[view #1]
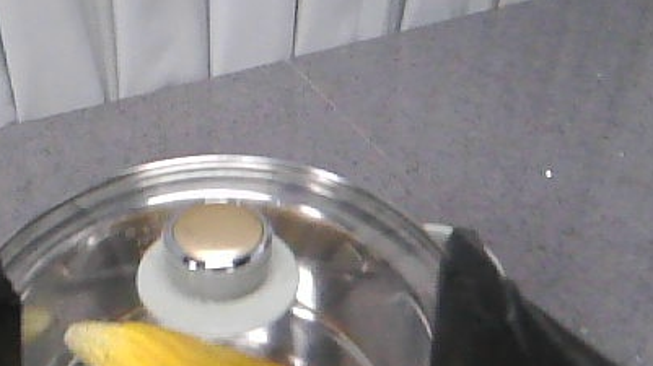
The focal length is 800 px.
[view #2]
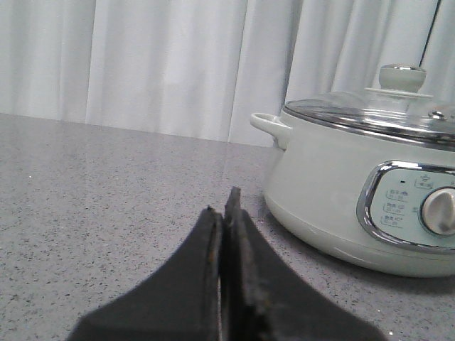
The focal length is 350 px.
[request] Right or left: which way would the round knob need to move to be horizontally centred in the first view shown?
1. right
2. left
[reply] 1
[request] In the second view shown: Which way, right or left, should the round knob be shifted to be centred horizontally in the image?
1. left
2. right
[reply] 1
